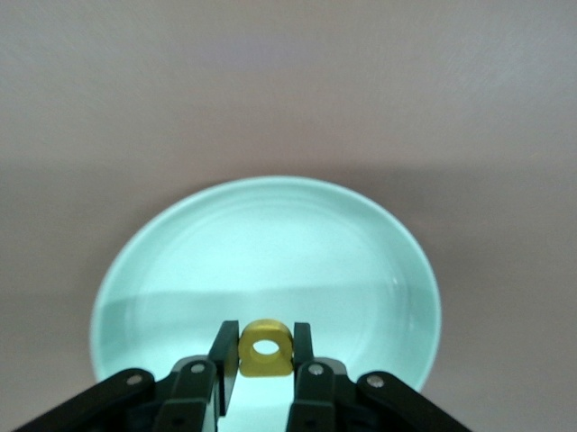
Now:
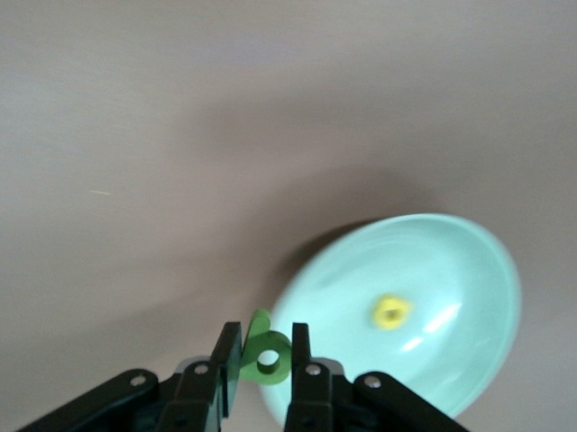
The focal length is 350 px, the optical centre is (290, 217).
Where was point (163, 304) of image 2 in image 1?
[23, 188]
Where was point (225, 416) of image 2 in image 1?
on the gripper
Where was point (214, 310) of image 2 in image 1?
[82, 220]
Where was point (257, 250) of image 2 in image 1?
[155, 169]
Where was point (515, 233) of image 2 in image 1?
[465, 277]
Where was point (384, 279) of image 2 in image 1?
[293, 265]
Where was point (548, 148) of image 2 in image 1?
[530, 192]
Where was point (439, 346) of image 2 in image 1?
hidden
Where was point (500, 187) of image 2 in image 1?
[463, 214]
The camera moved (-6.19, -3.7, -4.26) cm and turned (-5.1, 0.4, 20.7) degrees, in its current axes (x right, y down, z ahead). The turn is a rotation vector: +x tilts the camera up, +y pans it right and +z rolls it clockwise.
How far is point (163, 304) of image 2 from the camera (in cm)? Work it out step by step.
Same point in image 1: (23, 188)
Lens distortion: small
Corrected for the turn = (23, 188) rotated by (5.1, -0.4, -20.7) degrees = (21, 254)
Parallax in x = 21 - 163 = -142 px
Pixels from centre = 21 - 290 = -269 px
Depth = (focal length * move right - pixels from centre * move ahead) / parallax = (350 * (-6.19) - (-269) * (-4.26)) / (-142) = (-2166.5 - 1145.94) / (-142) = -3312.44 / (-142) = 23.3 cm
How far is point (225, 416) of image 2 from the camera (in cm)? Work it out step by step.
Same point in image 1: it moves with the camera, so can't triangulate
Estimated depth: about 13.1 cm
